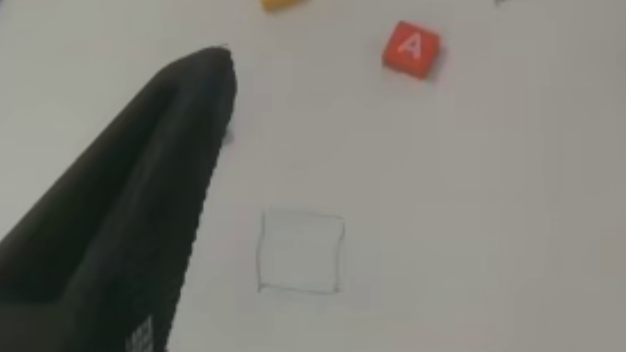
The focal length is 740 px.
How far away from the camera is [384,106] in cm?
48.7

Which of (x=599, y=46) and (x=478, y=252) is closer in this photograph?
(x=478, y=252)

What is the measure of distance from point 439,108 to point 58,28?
0.265 meters

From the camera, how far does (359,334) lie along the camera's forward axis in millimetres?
435

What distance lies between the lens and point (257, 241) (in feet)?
1.520

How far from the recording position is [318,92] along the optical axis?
0.496 m

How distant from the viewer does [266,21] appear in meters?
0.521

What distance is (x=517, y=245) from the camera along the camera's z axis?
0.443 metres

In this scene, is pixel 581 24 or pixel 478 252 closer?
pixel 478 252

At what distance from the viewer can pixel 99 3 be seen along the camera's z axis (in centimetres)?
53.9

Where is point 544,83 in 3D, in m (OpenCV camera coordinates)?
(0.156, -0.062, 0.481)

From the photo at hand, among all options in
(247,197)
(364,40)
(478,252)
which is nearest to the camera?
(478,252)

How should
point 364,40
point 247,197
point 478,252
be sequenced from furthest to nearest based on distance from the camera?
point 364,40, point 247,197, point 478,252

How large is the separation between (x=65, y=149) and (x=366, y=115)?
19.0 centimetres

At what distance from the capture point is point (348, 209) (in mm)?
464

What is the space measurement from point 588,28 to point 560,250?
0.539 ft

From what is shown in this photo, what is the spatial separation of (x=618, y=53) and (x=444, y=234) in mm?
179

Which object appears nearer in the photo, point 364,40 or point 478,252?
point 478,252

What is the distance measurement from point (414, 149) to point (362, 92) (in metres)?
0.054

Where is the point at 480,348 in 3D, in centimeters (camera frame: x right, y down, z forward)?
(9.7, 9.9, 42.4)

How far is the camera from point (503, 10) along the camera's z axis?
1.656ft

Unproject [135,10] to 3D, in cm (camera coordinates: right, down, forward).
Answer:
(-12.0, -11.6, 53.5)

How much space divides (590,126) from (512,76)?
2.45 inches
